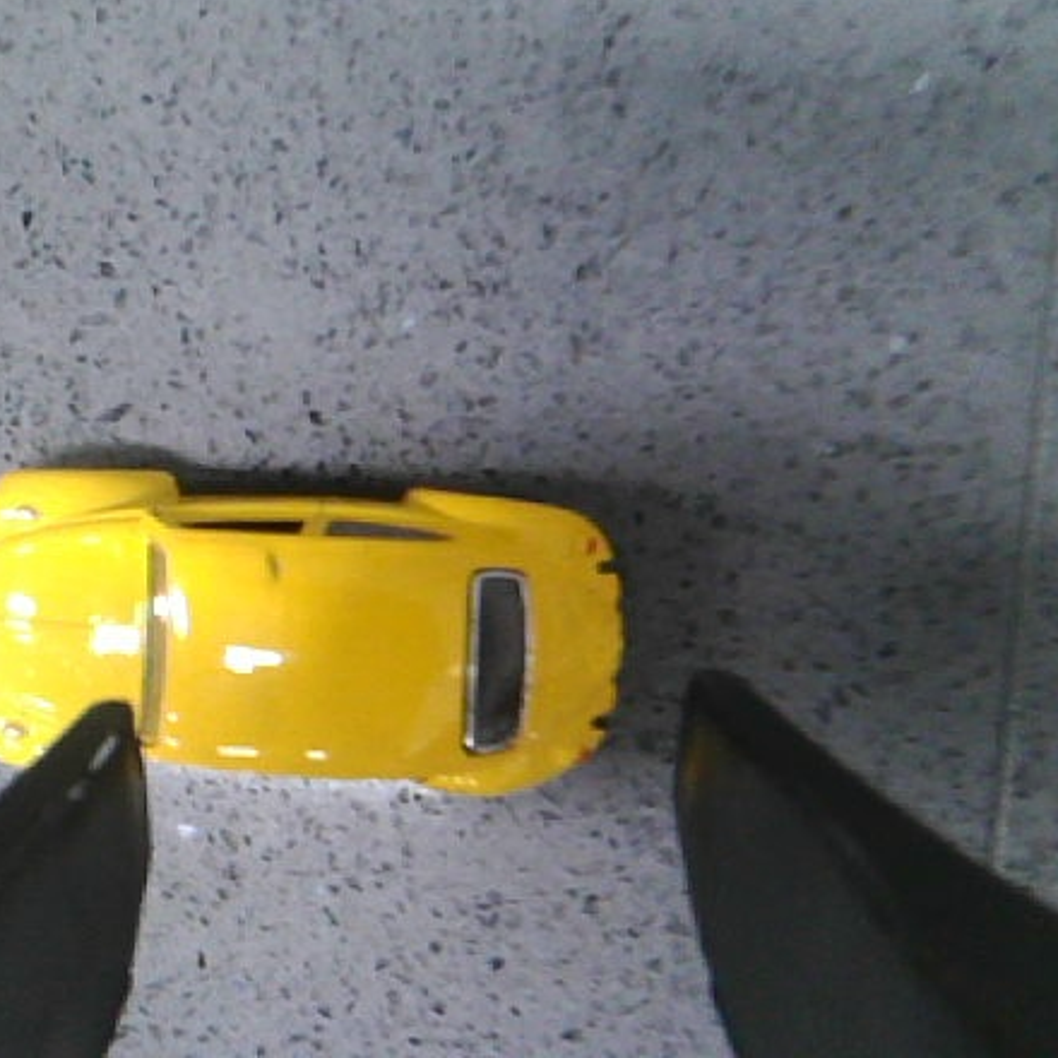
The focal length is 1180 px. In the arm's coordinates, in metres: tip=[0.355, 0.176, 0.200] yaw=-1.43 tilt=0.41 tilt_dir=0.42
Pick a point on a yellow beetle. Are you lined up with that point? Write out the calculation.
Yellow beetle: pixel (426, 636)
Where the gripper would land: (473, 688)
Gap right in the image ≈ -0.006 m
Gap up in the image ≈ 0.007 m
Image right, in the arm's axes = (cos(yaw), sin(yaw)) = (cos(-1.43), sin(-1.43)) = (0.140, -0.990)
Image up, in the arm's axes = (-sin(yaw), cos(yaw)) = (0.990, 0.140)
Move = gap right · image right + gap up · image up = -0.006 · (0.140, -0.990) + 0.007 · (0.990, 0.140) = (0.006, 0.007) m
Goal = tip + move = (0.355, 0.176) + (0.006, 0.007) = (0.361, 0.183) m
Distance to move = √(0.006² + 0.007²) = 0.009 m
Lined up (within 0.02 m)? 0.009 < 0.02, so yes
